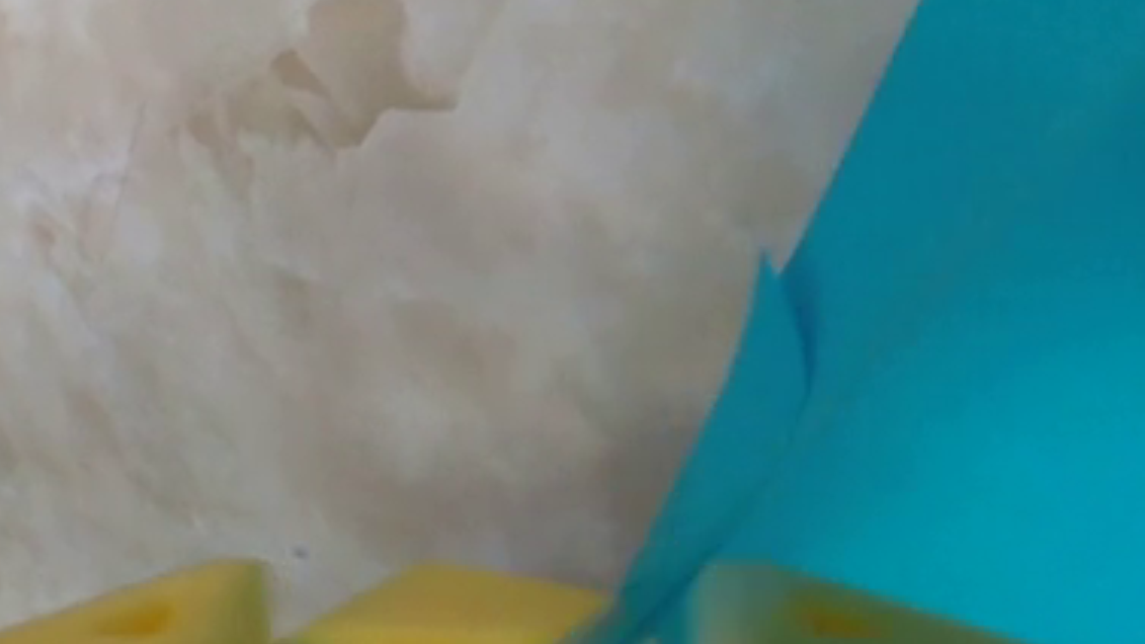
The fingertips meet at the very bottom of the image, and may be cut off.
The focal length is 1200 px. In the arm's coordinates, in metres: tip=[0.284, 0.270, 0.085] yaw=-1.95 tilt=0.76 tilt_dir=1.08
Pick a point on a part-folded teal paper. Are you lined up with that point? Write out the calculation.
Part-folded teal paper: at (1119, 280)
Where the gripper would land if lowered vertically: (910, 291)
Error right in the picture: about 0.023 m
Error up in the picture: about 0.009 m
Picture right, in the arm's axes = (cos(yaw), sin(yaw)) = (cos(-1.95), sin(-1.95)) = (-0.370, -0.929)
Picture up, in the arm's axes = (-sin(yaw), cos(yaw)) = (0.929, -0.370)
Move = error right * picture right + error up * picture up = 0.023 * (-0.370, -0.929) + 0.009 * (0.929, -0.370) = (0.000, -0.025) m
Goal = tip + move = (0.284, 0.270) + (0.000, -0.025) = (0.284, 0.245) m
Distance to move = sqrt(0.000^2 + (-0.025)^2) = 0.025 m
Lined up (within 0.02 m)? 0.025 >= 0.02, so no
